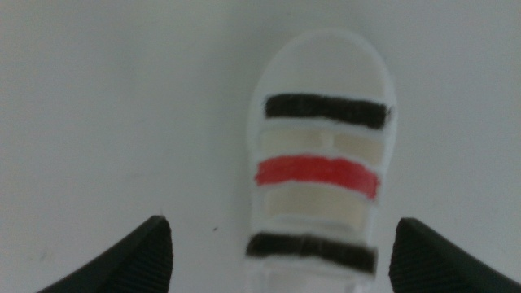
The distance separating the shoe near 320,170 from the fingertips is 0.03 m.
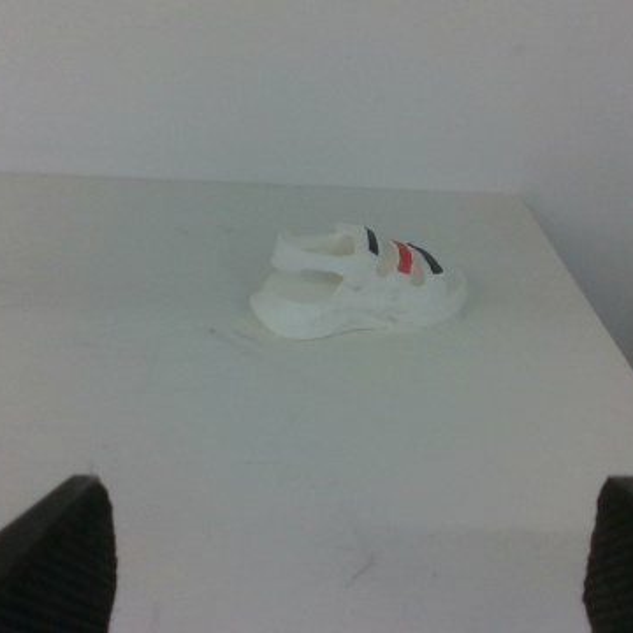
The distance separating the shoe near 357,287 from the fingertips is 0.34 m.
